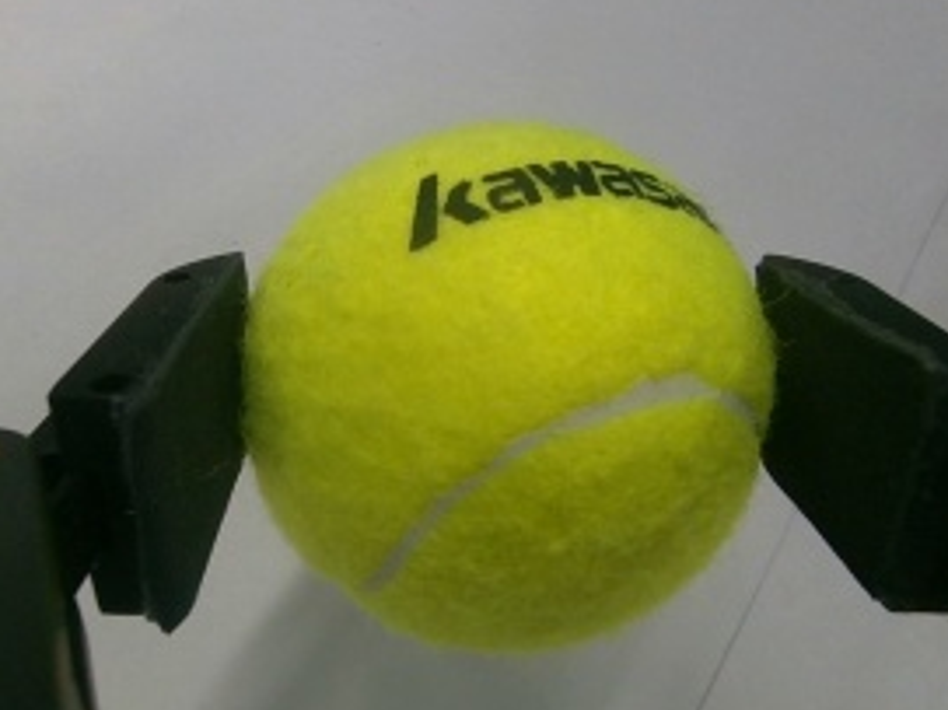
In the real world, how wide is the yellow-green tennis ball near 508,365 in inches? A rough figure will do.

2 inches

